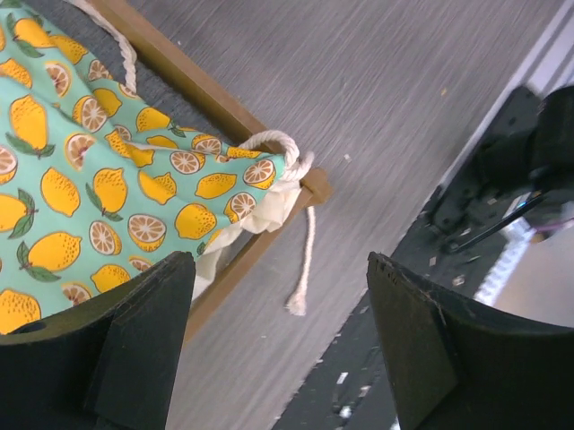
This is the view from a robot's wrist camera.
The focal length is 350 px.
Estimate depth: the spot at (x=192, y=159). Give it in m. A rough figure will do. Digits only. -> 0.21
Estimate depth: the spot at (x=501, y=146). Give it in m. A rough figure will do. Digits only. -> 0.35
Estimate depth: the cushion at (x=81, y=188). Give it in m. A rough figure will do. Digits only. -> 0.18
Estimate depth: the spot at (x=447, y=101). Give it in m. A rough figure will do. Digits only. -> 0.38
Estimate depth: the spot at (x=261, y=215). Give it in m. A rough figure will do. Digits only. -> 0.22
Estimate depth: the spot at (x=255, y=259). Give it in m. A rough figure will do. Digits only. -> 0.23
